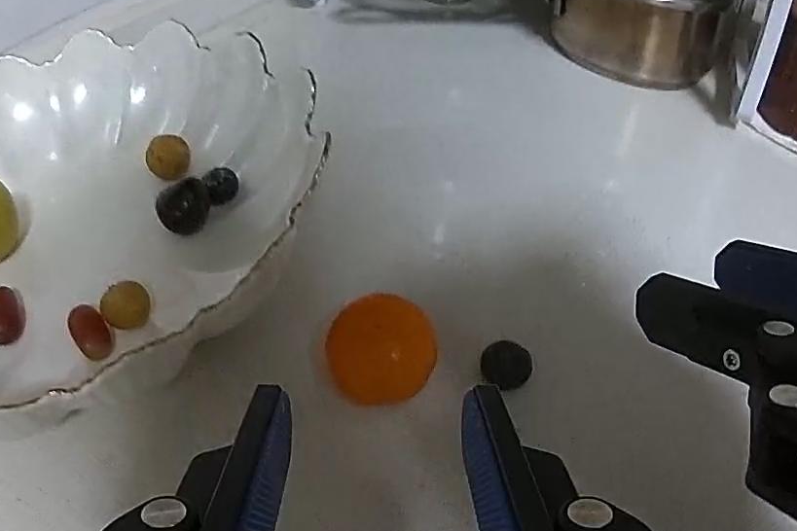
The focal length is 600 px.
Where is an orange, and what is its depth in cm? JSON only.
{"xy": [380, 345], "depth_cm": 22.8}
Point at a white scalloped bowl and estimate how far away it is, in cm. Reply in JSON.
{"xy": [60, 130], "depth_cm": 34.6}
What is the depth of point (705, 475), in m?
0.213
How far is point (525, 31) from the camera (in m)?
0.503
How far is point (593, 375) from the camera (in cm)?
25.2
